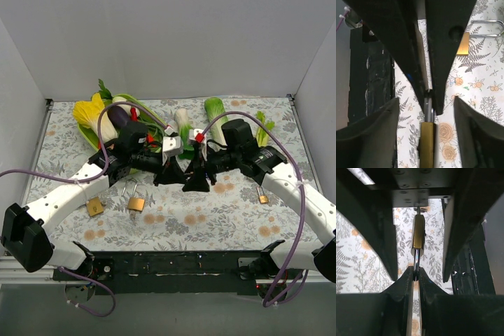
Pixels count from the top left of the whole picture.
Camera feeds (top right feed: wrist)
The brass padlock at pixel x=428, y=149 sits 5.6cm from the gripper's fingertips.
